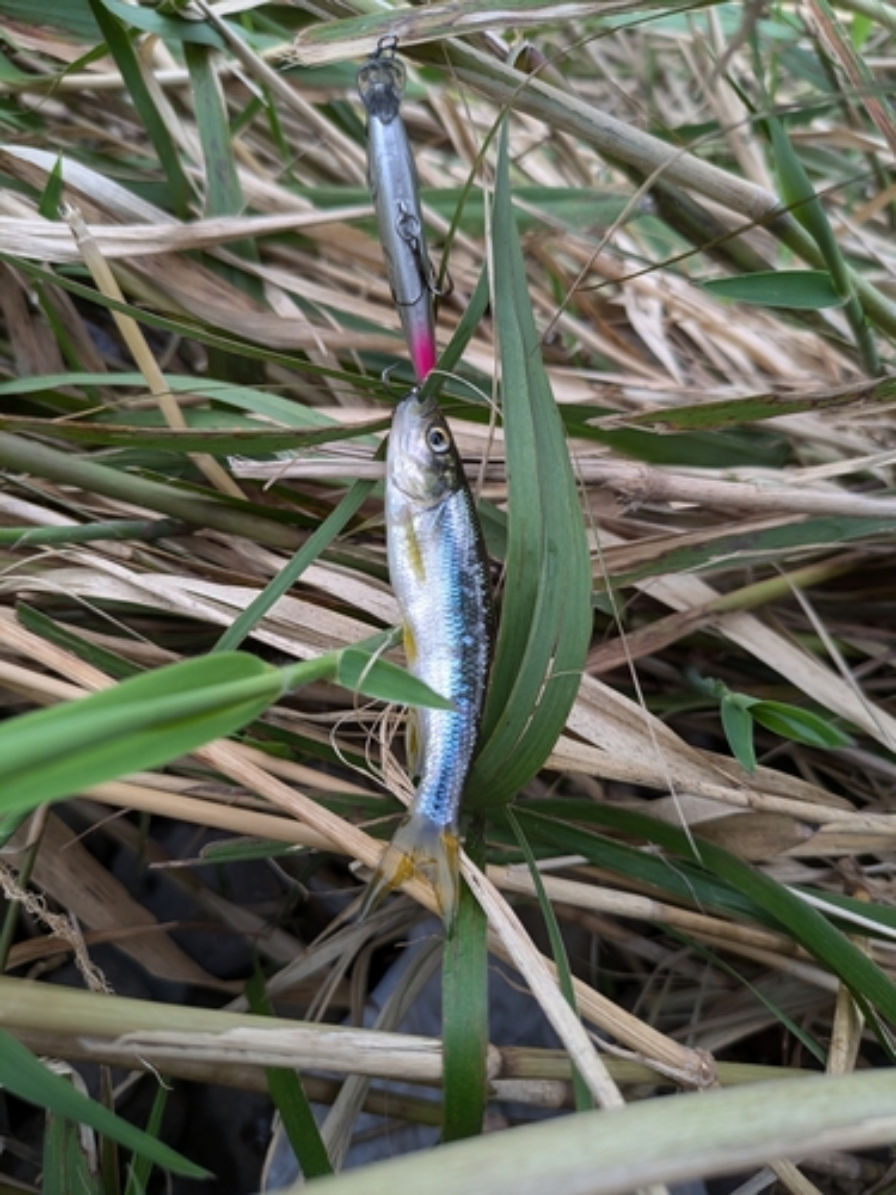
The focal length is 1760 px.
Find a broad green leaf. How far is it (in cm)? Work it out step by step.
Pixel: (531, 548)
Endpoints: (502, 132), (512, 797)
Apparent span = √((512 - 502)² + (797 - 132)²) = 665 px
True span ≈ 15.0 cm
Distance = focal length × true span / apparent span = 1760 × 15.0 / 665 = 39.7 cm
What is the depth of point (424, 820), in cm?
39.6
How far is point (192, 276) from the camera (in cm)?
52.7
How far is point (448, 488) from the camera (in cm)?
40.2
